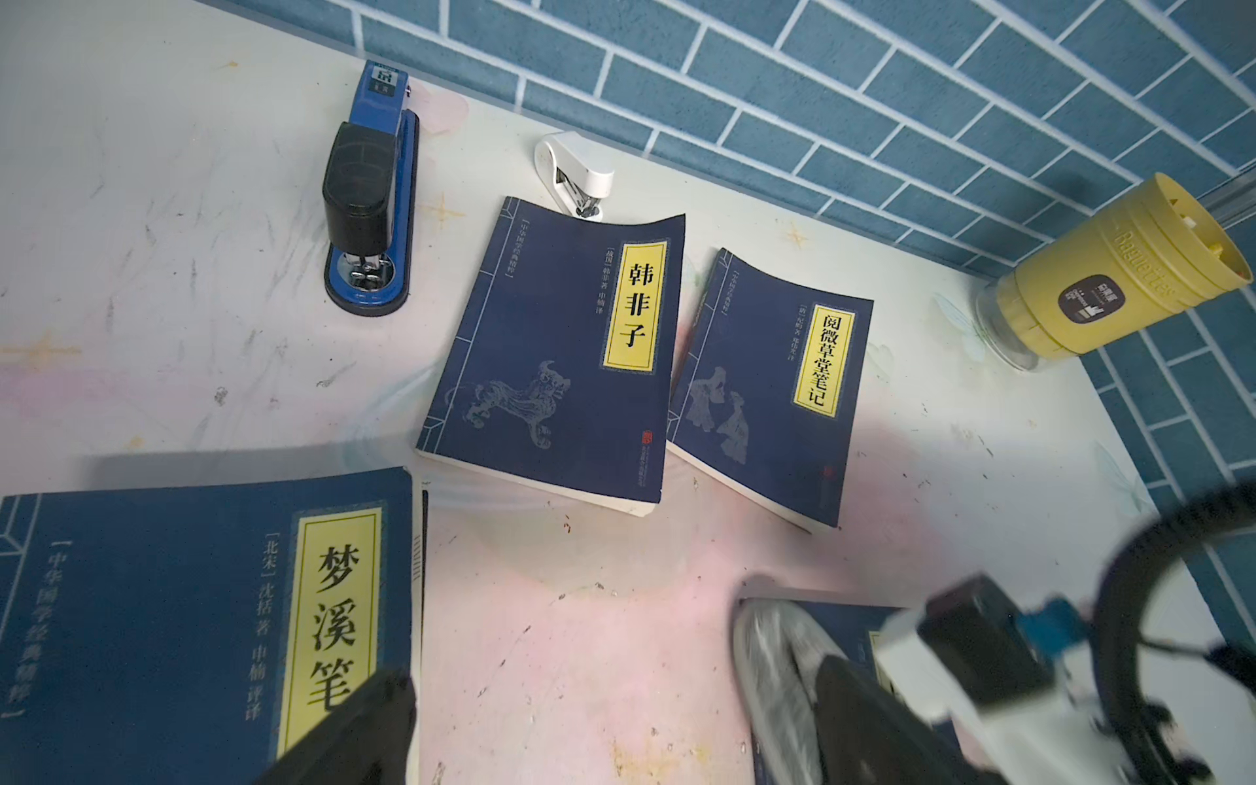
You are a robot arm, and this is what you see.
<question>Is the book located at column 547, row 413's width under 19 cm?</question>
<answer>yes</answer>
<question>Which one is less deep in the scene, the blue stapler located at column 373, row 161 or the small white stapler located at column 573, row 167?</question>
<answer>blue stapler</answer>
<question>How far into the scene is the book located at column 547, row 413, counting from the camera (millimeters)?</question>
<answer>248</answer>
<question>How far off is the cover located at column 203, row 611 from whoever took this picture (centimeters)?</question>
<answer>14</answer>
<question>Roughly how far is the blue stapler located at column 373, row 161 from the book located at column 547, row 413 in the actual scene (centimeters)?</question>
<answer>14</answer>
